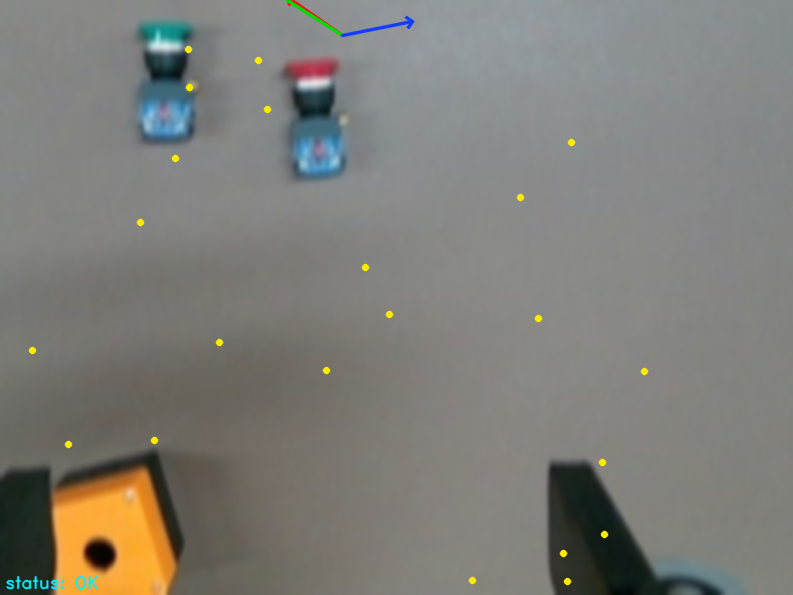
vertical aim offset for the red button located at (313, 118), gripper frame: Up 5cm
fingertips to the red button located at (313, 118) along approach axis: 41cm
